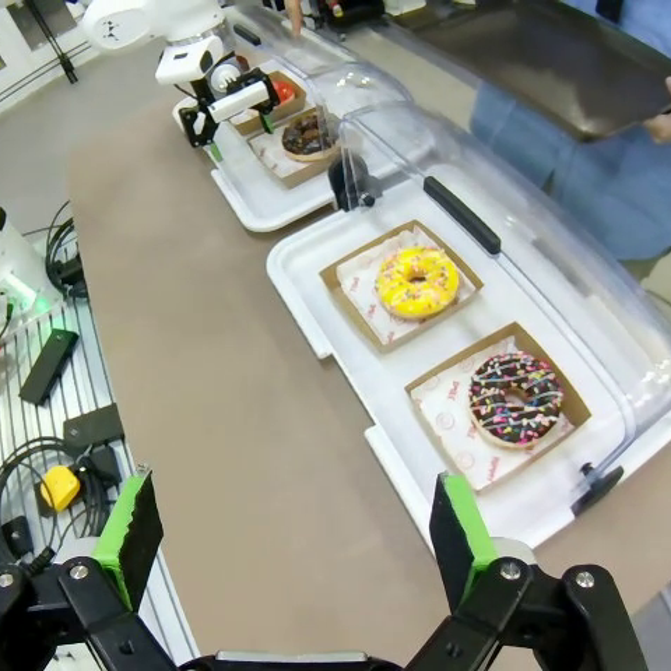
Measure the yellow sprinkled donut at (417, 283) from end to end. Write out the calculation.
Real size ≈ 9.2 cm
Edges: (376, 283), (457, 283)
Apparent size = 457 - 376 = 81 px
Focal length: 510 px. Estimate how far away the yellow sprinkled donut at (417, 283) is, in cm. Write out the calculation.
Depth = focal length · real size / apparent size = 510 · 9.2 / 81 = 57.9 cm
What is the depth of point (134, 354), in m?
0.64
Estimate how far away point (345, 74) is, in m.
0.54
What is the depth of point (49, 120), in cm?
311.0
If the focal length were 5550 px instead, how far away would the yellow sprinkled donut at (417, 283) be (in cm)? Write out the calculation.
Depth = focal length · real size / apparent size = 5550 · 9.2 / 81 = 630.4 cm
